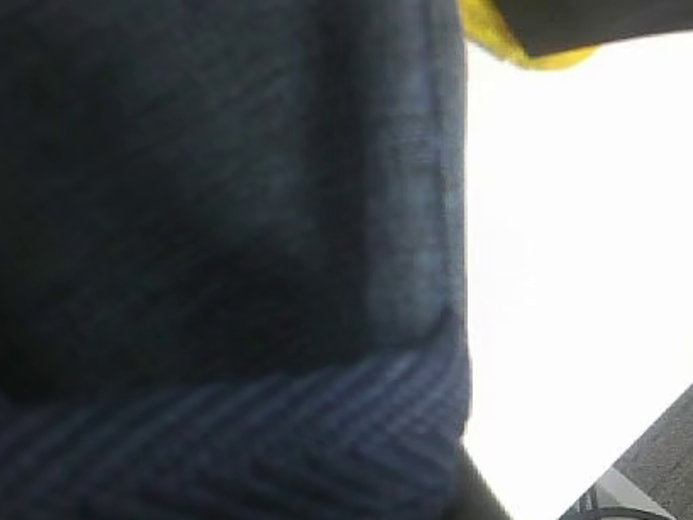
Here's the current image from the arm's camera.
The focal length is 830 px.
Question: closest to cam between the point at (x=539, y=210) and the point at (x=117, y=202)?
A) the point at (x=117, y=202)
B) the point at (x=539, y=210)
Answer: A) the point at (x=117, y=202)

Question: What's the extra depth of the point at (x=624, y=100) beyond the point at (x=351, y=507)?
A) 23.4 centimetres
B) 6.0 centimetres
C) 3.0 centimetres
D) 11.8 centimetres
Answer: A) 23.4 centimetres

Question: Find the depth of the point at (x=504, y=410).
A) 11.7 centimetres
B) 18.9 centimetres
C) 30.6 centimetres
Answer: C) 30.6 centimetres

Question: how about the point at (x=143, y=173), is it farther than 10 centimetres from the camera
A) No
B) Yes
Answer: B) Yes

